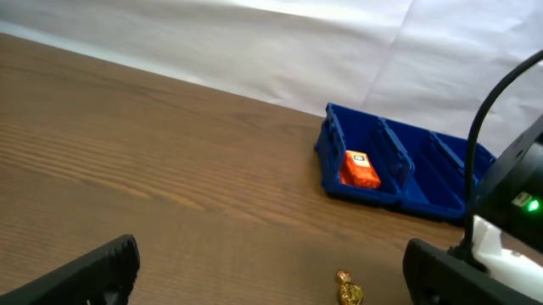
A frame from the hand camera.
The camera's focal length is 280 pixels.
Q1. How far is it from the surface at x=389, y=187 over to the surface at x=271, y=205?
A1. Approximately 175 millimetres

Q2. Find the real distance, not the image one, between the surface at x=240, y=157 and the surface at x=120, y=289.
A2. Approximately 335 millimetres

Q3. The surface at x=148, y=128 — depth?
A3. Approximately 424 millimetres

